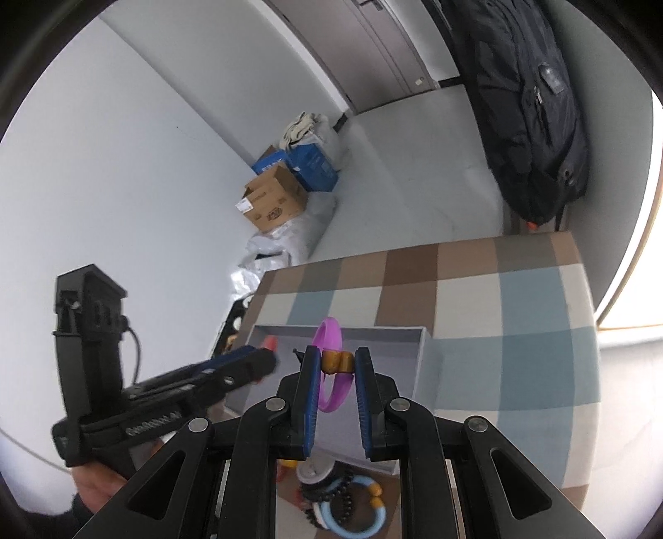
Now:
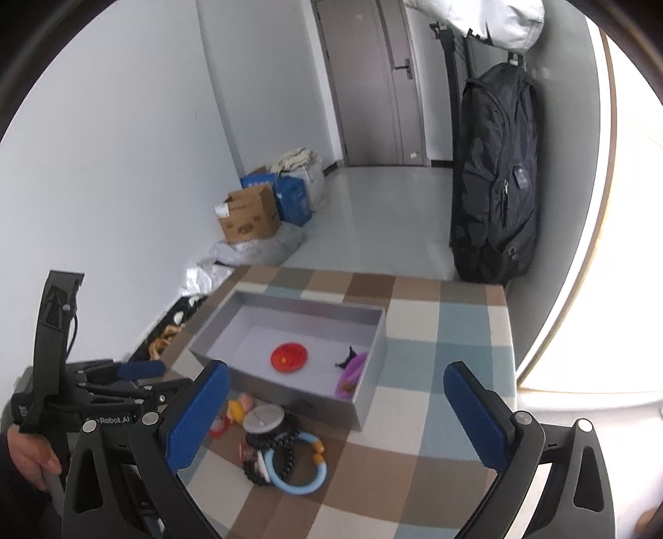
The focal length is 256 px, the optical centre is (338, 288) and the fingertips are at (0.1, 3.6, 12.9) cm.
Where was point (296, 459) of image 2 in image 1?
[354, 503]
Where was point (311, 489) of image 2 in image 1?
[370, 535]
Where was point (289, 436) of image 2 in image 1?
[344, 482]
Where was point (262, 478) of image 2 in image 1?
[321, 526]
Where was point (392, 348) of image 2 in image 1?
[448, 354]
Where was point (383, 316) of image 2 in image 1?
[425, 331]
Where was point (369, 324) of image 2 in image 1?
[410, 340]
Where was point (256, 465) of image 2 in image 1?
[315, 514]
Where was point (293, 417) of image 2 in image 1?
[344, 464]
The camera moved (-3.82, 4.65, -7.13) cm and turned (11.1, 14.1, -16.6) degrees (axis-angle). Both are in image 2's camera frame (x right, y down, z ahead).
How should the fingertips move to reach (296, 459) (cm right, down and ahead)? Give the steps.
Match in image 1: (354, 503)
Lens distortion: too large to triangulate
Estimated depth ≈ 18.7 cm
Right of the camera ≈ -3.7 cm
Down from the camera ≈ 15.1 cm
From the fingertips = (right, down, depth) − fingertips = (-3.7, 15.1, 18.7) − (0.1, 3.6, 12.9) = (-3.8, 11.5, 5.8) cm
Between the fingers? no
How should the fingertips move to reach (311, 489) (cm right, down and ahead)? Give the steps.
Match in image 1: (370, 535)
Lens distortion: too large to triangulate
Estimated depth ≈ 15.5 cm
Right of the camera ≈ -2.1 cm
Down from the camera ≈ 15.9 cm
From the fingertips = (right, down, depth) − fingertips = (-2.1, 15.9, 15.5) − (0.1, 3.6, 12.9) = (-2.2, 12.3, 2.6) cm
Between the fingers? no
